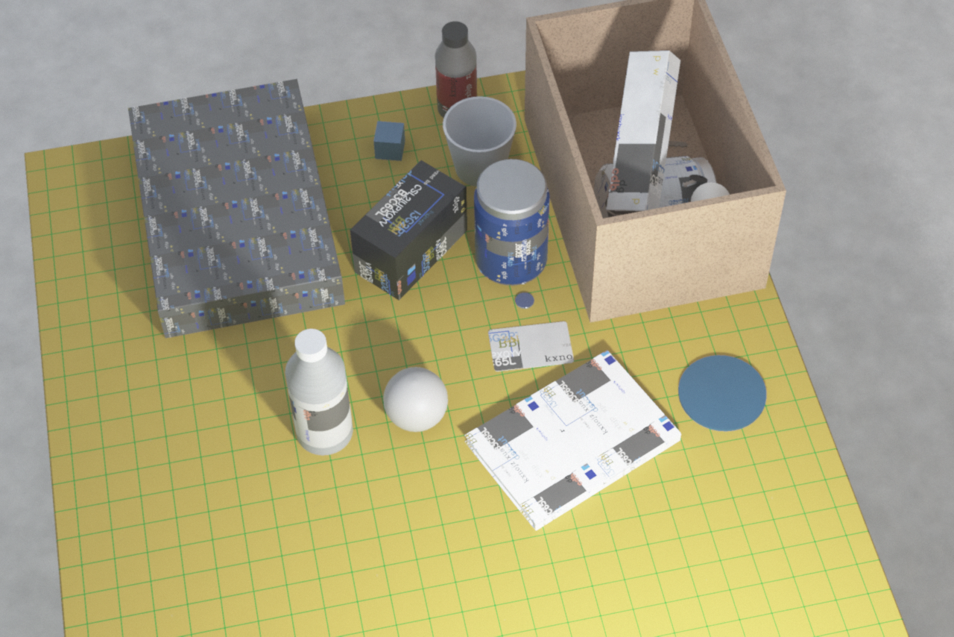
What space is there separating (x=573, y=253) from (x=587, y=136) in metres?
0.194

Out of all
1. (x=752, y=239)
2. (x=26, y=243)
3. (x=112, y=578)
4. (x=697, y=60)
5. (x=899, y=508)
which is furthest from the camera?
(x=26, y=243)

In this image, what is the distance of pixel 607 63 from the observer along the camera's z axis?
201.1 cm

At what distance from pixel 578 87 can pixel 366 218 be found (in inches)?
12.65

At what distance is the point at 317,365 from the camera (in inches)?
66.95

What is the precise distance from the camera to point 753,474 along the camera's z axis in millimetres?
1791

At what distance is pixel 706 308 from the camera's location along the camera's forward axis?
1.911 meters

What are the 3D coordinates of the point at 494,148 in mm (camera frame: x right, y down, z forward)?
(20, -190, 1946)

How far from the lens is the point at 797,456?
5.916 feet

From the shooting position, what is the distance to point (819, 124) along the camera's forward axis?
9.773ft

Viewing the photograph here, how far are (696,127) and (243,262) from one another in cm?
56.0

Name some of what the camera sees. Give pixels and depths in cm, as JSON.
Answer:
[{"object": "book", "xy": [572, 439], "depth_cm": 180.1}, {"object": "bottle", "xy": [455, 67], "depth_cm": 199.5}]

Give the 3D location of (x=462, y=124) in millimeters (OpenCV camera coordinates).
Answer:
(-17, -222, 2008)

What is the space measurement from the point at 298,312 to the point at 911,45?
158.8cm

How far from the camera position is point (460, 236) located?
196.9 centimetres

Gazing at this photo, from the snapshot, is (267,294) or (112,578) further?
(267,294)

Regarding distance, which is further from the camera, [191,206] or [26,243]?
[26,243]

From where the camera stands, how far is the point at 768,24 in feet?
10.215
